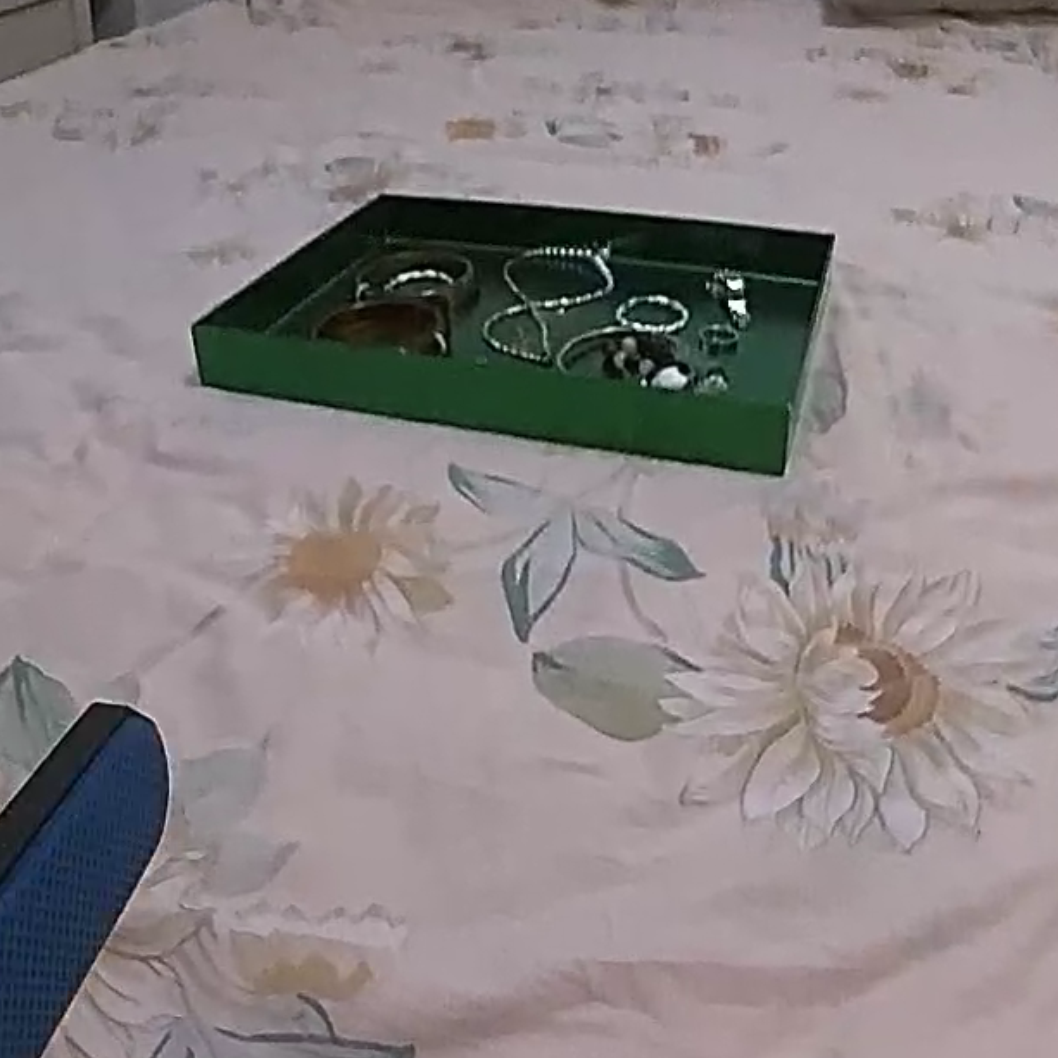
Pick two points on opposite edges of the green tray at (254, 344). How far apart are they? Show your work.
Actual span ≈ 30.8 cm
Edge pixels: (260, 276), (809, 356)
Apparent span = √((809 − 260)² + (356 − 276)²) = 555 px
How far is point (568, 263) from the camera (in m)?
0.658
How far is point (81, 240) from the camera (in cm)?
71.1
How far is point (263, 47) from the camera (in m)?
1.372
